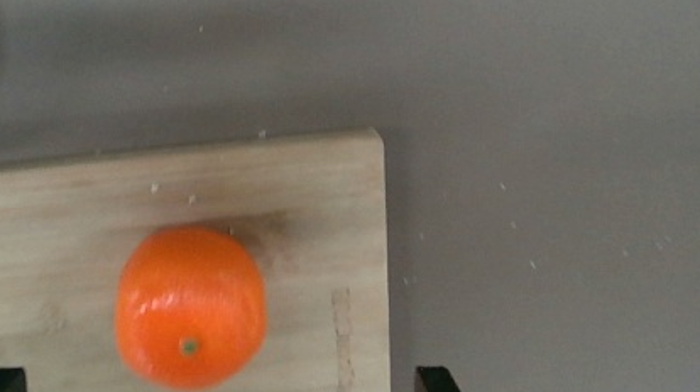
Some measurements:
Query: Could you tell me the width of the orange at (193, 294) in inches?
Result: 3
